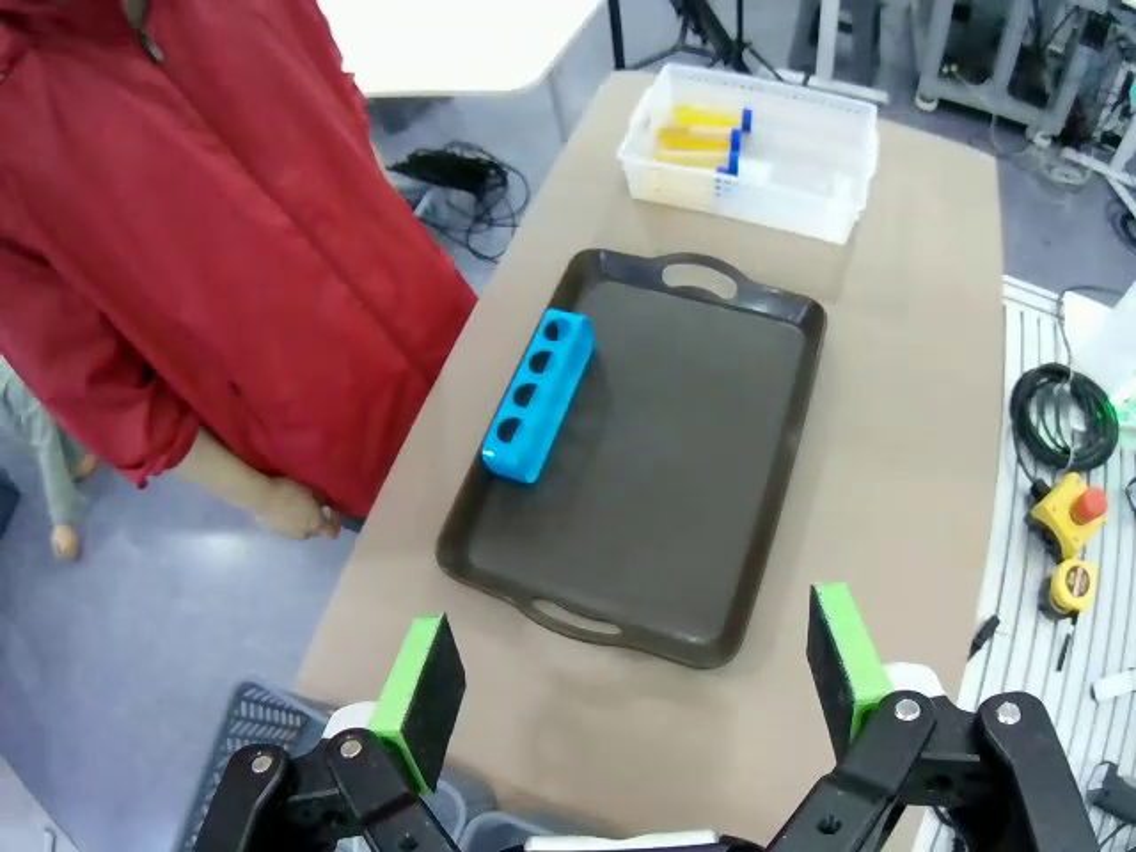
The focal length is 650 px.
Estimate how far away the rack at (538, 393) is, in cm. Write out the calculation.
Real span ~ 17.6 cm
Edge pixels: (503, 476), (576, 312)
Apparent span = sqrt((576 - 503)**2 + (476 - 312)**2) = 180 px
Distance from the camera = focal length * real span / apparent span = 650 * 17.6 / 180 = 63.6 cm
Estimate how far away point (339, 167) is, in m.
0.59
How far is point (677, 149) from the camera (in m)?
0.78
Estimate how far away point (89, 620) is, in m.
1.63
